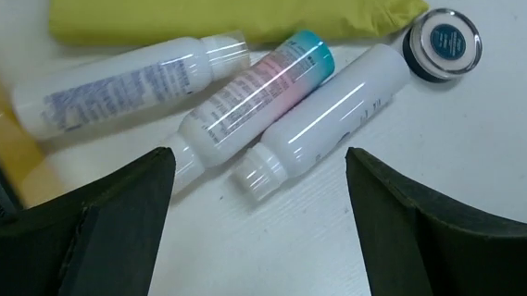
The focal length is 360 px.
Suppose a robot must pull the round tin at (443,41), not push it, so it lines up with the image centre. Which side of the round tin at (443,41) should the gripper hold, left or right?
Left
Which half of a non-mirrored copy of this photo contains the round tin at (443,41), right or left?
Right
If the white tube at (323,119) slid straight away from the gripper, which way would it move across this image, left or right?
Right
